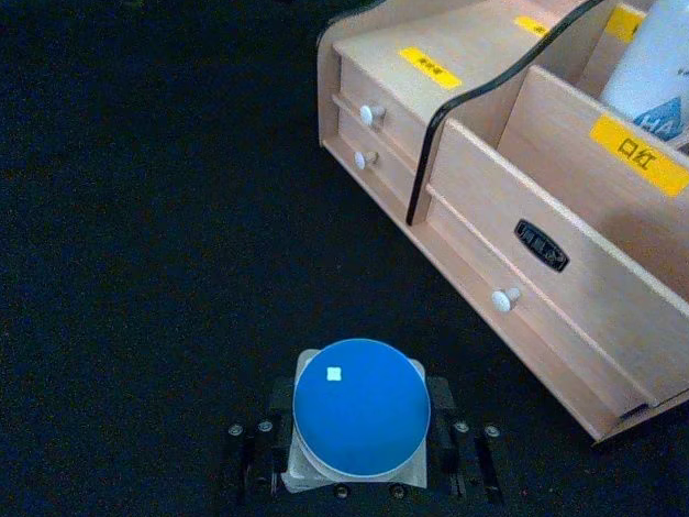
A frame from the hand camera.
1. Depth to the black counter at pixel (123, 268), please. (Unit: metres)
About 0.268 metres.
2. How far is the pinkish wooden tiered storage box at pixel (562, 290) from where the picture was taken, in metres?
About 0.207 metres.
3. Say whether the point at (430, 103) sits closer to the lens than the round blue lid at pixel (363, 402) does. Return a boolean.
False
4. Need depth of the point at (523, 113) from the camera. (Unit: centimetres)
About 25.1 centimetres.
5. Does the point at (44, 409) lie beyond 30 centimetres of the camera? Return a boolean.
False
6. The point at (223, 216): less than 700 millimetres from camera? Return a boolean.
True
